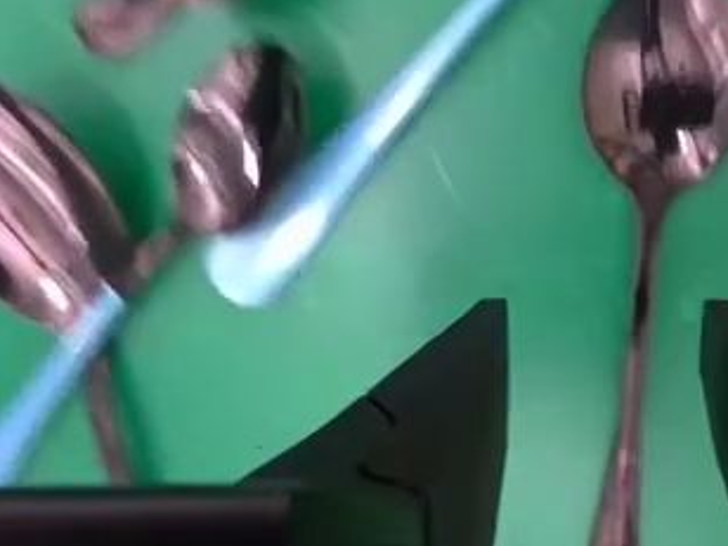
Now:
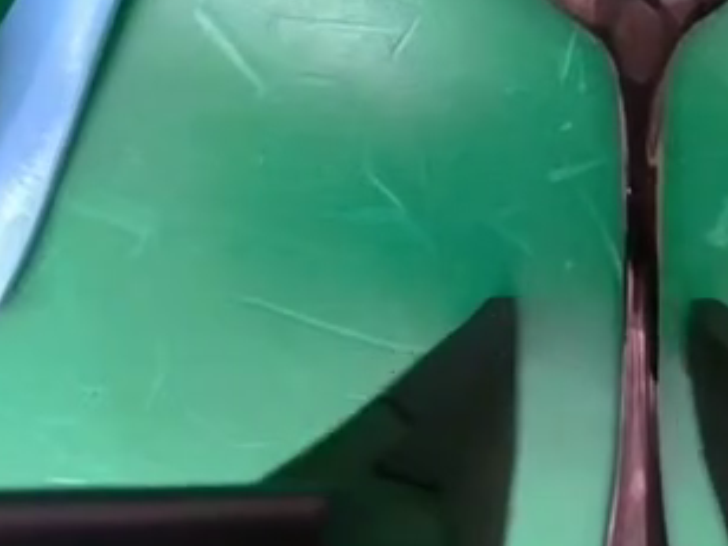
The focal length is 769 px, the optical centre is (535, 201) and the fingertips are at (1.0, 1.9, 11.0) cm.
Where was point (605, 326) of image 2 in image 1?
[614, 352]
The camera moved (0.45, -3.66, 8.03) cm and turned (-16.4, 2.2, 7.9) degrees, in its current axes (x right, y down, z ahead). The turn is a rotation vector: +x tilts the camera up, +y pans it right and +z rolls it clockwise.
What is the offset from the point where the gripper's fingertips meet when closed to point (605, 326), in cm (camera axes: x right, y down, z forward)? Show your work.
Match in image 1: (614, 352)
Lens distortion: small
Corrected for the turn = (614, 352) rotated by (16.4, -2.2, -7.9) degrees = (588, 120)
Shift in y = 120 - 326 = -206 px
Pixels from centre = 120 - 201 = -81 px
Depth = (focal length × move down - pixels from centre × move ahead) / shift = (769 × (-3.66) - (-81) × 8.03) / (-206) = (-2814.54 - (-650.43)) / (-206) = -2164.11 / (-206) = 10.5 cm
Right of the camera = (x - centre x) × depth / focal length = (605 - 535) × 10.5 / 769 = 1.0 cm
Down from the camera = (y - centre y) × depth / focal length = (326 - 201) × 10.5 / 769 = 1.7 cm
From the fingertips = (right, down, depth) - fingertips = (1.0, 1.7, 10.5) - (1.0, 1.9, 11.0) = (0.0, -0.2, -0.5) cm
Is that point where the fingertips would close? yes
